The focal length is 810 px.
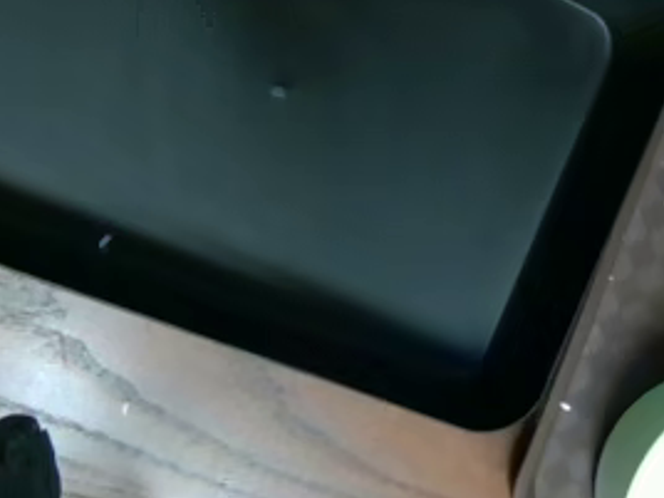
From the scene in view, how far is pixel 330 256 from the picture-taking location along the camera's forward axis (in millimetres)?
330

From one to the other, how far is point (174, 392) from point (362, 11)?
0.554 ft

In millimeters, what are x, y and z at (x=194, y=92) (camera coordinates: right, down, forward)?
(-52, -61, 311)

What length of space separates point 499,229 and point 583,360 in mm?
72

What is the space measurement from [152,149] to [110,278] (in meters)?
0.051

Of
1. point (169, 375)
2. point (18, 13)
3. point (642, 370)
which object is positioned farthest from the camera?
point (642, 370)

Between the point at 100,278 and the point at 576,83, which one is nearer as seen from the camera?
the point at 100,278

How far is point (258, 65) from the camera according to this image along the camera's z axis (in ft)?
1.027

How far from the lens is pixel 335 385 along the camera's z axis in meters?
0.324

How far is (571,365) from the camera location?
1.157 ft

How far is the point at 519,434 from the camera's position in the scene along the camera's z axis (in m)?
0.357

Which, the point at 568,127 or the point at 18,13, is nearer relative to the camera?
the point at 18,13

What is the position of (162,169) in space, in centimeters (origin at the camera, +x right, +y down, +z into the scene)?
(-6.5, -3.1, 31.4)

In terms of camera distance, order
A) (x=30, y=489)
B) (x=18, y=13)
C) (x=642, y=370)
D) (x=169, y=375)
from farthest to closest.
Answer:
(x=642, y=370), (x=169, y=375), (x=18, y=13), (x=30, y=489)

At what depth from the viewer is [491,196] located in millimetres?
336

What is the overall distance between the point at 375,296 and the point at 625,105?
0.432 feet

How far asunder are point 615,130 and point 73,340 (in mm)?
233

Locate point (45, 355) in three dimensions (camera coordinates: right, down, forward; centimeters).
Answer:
(-10.8, 4.0, 32.0)

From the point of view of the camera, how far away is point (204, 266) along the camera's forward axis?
0.323 meters

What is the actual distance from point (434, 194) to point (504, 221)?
0.108 ft

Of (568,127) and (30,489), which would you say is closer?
(30,489)

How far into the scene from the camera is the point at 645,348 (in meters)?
0.358

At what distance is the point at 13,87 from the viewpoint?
301 mm
